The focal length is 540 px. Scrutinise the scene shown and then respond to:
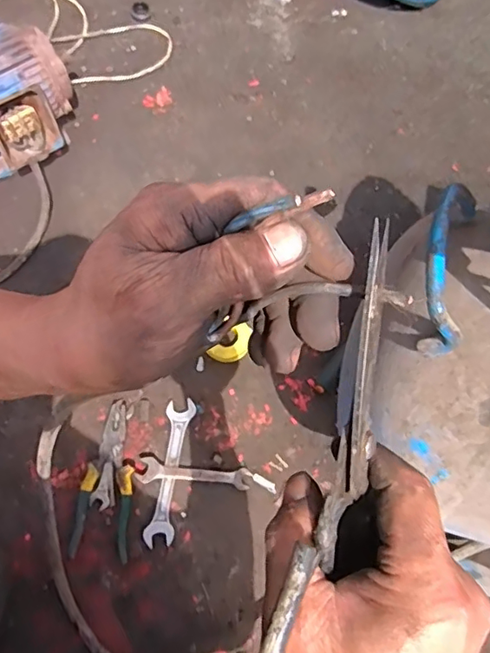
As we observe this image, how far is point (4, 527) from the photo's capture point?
67.9 centimetres

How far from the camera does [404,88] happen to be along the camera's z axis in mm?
1112

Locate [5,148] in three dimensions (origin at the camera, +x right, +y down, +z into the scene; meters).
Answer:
(-0.392, -0.292, 0.859)

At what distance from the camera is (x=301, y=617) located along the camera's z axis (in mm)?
194

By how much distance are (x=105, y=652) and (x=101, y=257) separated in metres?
0.588

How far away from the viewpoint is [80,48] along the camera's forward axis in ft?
3.466

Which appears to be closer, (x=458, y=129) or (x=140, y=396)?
(x=140, y=396)

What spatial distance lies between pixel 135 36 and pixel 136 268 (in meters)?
1.096

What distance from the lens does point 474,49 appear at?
4.070 ft

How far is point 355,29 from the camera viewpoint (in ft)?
3.870

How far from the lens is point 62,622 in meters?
0.638

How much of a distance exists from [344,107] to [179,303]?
0.977 metres

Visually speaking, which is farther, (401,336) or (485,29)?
(485,29)

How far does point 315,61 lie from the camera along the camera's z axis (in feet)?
3.631

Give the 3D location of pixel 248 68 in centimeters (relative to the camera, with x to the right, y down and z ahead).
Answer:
(0.6, -53.0, 108.5)

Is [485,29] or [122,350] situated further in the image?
[485,29]

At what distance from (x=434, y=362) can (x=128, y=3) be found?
1.116 m

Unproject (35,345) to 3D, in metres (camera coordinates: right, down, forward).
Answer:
(-0.087, 0.008, 0.220)

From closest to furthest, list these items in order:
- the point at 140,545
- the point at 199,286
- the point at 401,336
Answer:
the point at 199,286 → the point at 401,336 → the point at 140,545

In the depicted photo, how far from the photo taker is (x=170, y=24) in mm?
1130

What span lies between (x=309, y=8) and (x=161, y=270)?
1.226 metres

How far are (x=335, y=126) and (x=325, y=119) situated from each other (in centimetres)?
2.7

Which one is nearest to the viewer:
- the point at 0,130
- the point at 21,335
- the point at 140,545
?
the point at 21,335
